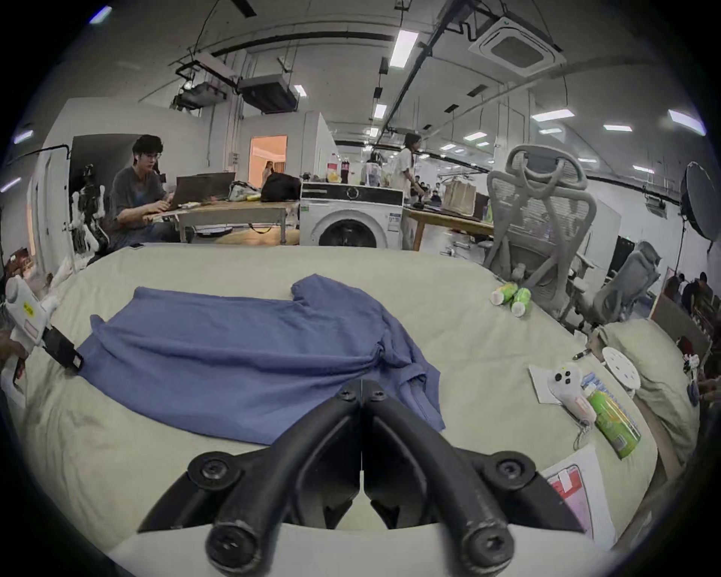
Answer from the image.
From the lens, pixel <236, 129> is about 419.3cm away.
For pixel <275, 128> versus pixel <453, 384>, the deeper object is pixel <275, 128>.
Comparing pixel <370, 118> and pixel <247, 287>, the more distant object is pixel <370, 118>.
Depth-wise, of pixel <418, 346> and pixel <414, 428>, the nearer is pixel <414, 428>.
